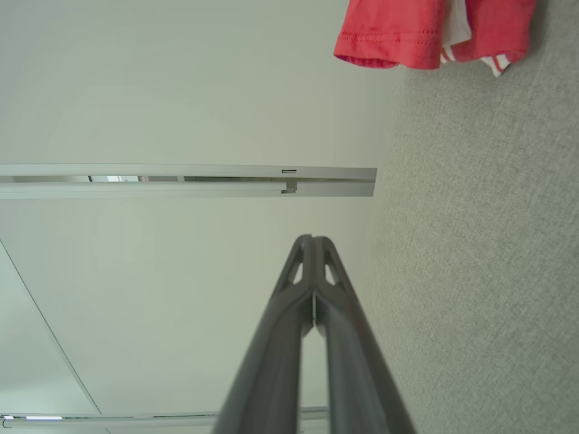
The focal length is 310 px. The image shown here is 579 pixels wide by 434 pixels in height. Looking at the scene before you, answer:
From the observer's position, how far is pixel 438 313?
0.793ft

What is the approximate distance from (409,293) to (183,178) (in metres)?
0.470

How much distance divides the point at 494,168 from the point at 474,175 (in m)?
0.019

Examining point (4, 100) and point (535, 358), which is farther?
point (4, 100)

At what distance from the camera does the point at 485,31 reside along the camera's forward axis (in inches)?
5.61

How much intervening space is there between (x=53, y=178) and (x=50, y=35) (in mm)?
246

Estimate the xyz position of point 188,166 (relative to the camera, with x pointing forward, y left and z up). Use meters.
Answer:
(0.596, 0.189, 0.095)

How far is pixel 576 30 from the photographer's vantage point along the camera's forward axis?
0.409 ft

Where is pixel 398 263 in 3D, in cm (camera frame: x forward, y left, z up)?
(32.7, -11.6, -4.9)

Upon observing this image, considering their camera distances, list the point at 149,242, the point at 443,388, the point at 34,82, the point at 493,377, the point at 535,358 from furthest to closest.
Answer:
the point at 149,242 → the point at 34,82 → the point at 443,388 → the point at 493,377 → the point at 535,358

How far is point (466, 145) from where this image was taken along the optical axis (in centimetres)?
20.5

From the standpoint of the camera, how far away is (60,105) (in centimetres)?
53.3

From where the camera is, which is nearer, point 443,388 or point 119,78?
point 443,388

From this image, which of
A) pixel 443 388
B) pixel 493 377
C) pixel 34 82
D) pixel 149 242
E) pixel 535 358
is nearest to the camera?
pixel 535 358

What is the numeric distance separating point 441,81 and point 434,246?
13.1 centimetres

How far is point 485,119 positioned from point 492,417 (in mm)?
185

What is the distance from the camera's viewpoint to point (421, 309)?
0.271 metres

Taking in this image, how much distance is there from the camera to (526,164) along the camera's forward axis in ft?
0.506

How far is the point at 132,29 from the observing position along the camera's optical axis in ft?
1.628

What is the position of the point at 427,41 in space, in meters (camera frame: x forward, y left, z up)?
(0.150, -0.068, 0.087)

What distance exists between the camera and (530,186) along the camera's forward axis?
0.498 ft

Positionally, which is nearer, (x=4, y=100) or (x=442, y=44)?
(x=442, y=44)

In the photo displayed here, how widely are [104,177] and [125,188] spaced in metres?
0.040
